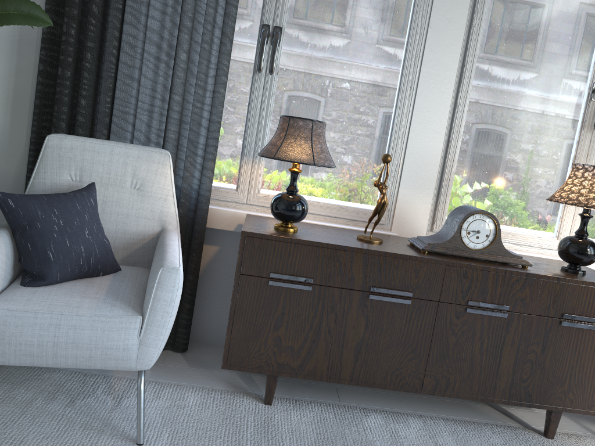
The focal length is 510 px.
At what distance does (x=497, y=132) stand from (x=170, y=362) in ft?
5.44

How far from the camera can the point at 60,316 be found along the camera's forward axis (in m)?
1.39

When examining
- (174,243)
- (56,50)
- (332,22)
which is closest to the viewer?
(174,243)

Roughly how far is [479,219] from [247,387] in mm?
1046

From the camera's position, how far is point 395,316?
5.76ft

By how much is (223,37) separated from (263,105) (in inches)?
12.5

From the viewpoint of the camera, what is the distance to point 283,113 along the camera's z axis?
2.16 m

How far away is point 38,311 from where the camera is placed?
4.50 feet

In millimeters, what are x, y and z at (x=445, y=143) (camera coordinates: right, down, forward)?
(630, -252, 2192)

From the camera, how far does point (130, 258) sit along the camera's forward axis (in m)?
1.88

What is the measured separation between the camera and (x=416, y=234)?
223 cm

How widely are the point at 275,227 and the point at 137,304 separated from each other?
542 mm

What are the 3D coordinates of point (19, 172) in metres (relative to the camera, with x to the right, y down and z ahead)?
(-1.14, -0.12, 2.11)

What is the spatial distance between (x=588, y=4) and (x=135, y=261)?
2121 mm

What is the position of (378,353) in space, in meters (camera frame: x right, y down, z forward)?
(0.28, 0.52, 1.77)

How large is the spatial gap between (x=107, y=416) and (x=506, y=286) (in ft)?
4.47

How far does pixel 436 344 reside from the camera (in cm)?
177

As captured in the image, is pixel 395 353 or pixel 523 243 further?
pixel 523 243

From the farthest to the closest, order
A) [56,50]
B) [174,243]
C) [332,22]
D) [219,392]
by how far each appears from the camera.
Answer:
[332,22]
[56,50]
[219,392]
[174,243]

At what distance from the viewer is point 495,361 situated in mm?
1793

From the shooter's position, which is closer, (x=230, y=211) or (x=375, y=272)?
(x=375, y=272)

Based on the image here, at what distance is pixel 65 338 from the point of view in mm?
1381
